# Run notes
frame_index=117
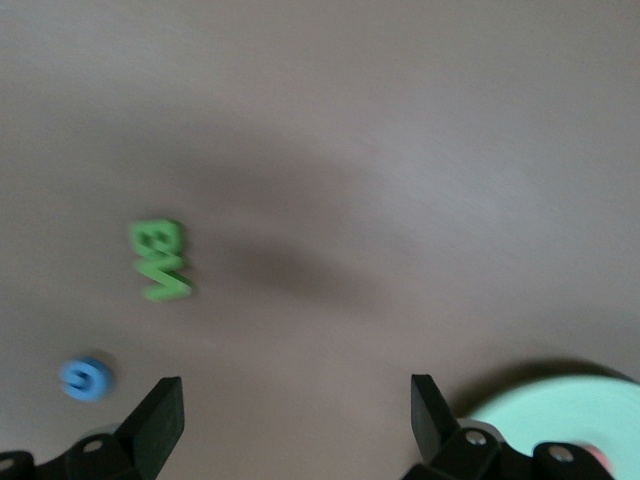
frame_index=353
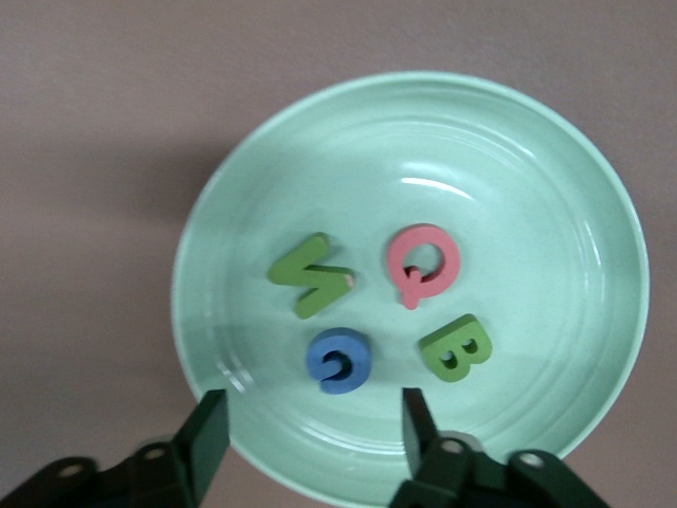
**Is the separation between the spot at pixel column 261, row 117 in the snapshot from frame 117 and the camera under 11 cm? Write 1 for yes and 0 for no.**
0

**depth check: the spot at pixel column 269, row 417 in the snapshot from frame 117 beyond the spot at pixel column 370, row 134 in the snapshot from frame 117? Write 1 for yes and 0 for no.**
1

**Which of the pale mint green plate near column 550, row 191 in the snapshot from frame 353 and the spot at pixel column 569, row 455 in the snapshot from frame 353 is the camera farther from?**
The spot at pixel column 569, row 455 in the snapshot from frame 353

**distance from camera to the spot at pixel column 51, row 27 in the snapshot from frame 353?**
16.8 cm

